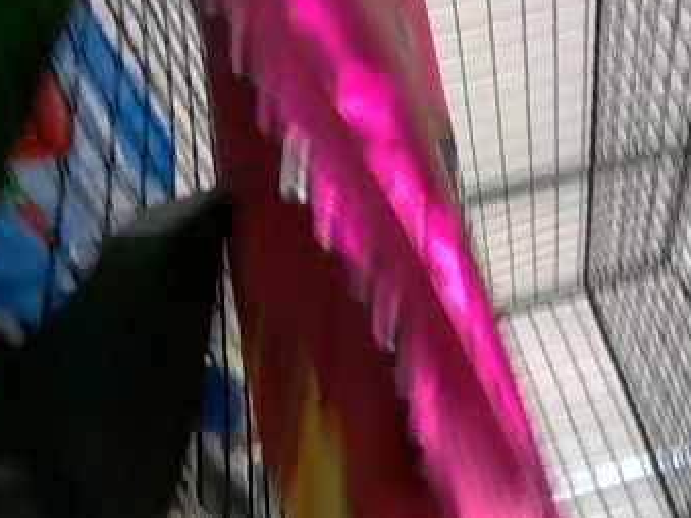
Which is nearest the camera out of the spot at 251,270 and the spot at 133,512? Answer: spot at 133,512
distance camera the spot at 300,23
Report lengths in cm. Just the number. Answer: 7.8
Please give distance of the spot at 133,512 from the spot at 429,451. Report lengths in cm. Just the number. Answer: 3.2
